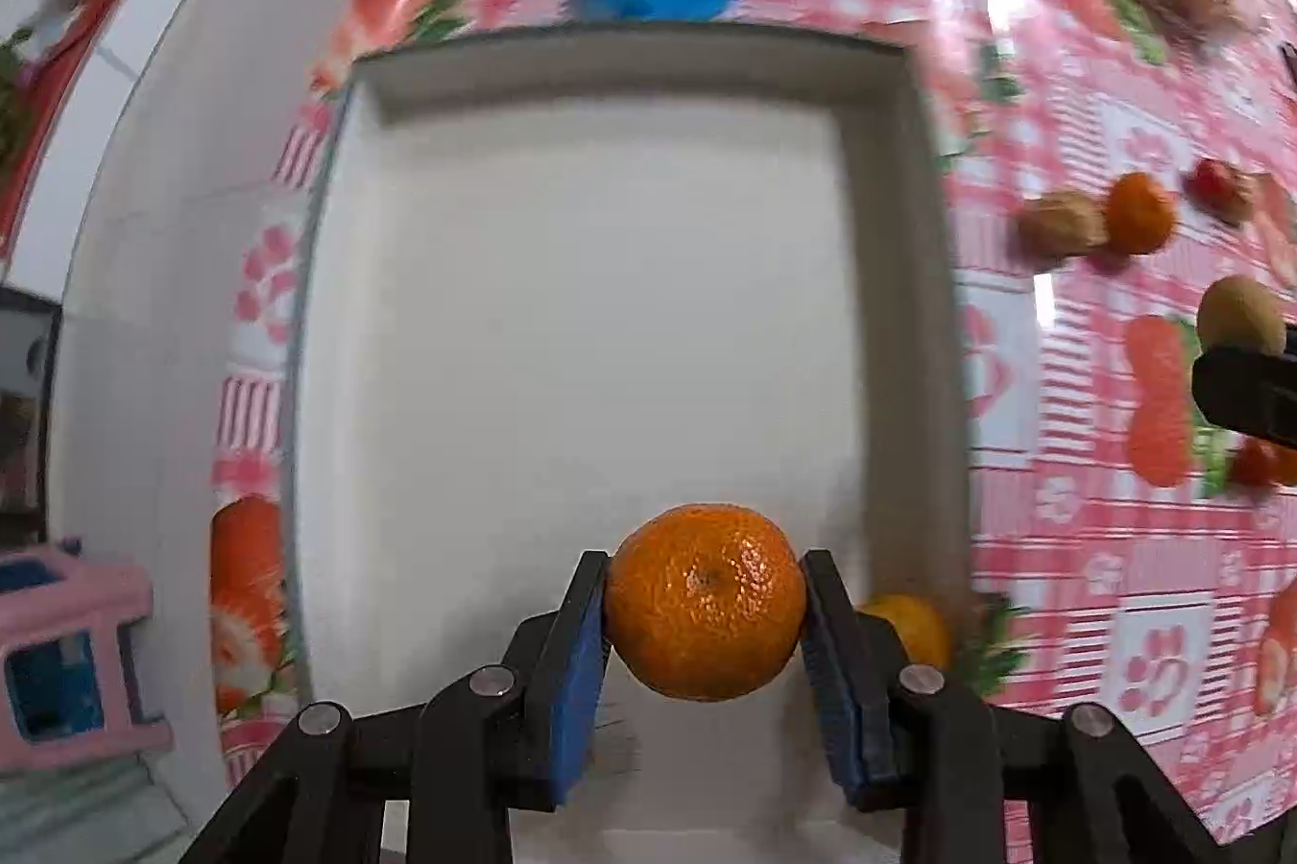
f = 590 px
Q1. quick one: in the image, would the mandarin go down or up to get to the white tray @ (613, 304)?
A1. up

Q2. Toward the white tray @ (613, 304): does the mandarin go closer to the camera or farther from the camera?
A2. farther

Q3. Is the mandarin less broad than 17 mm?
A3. No

